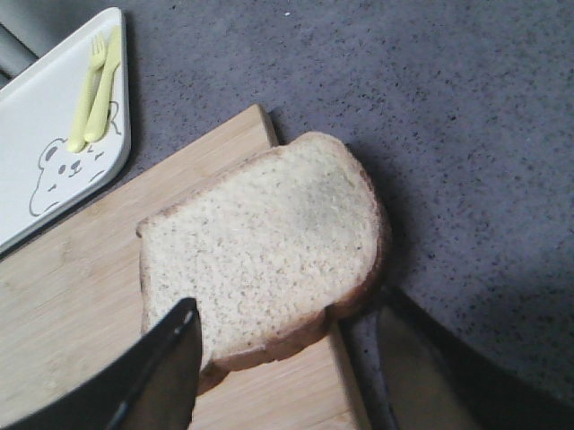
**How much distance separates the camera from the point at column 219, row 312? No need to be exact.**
Estimated at 21 centimeters.

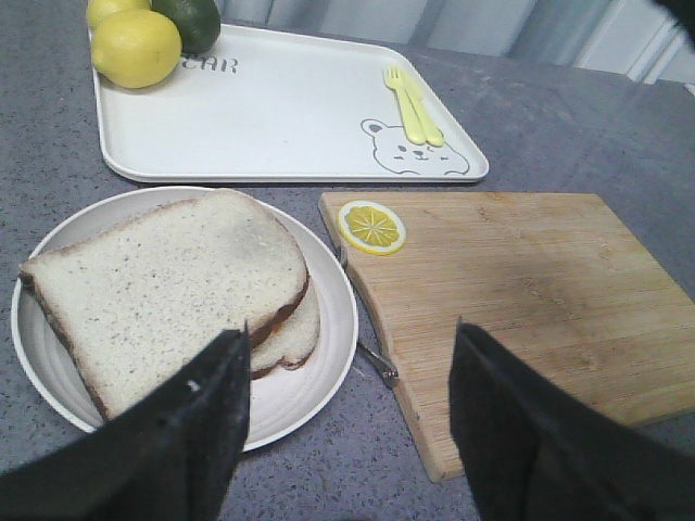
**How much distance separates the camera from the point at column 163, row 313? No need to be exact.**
Estimated at 29 centimeters.

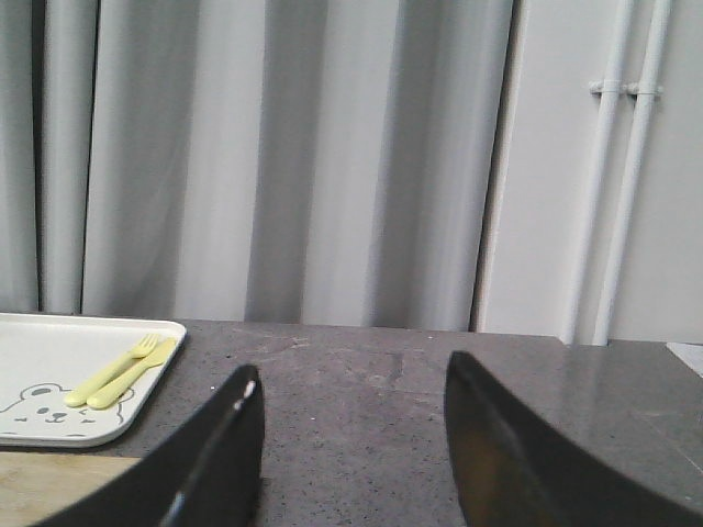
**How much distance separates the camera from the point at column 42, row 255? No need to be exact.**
Estimated at 74 centimeters.

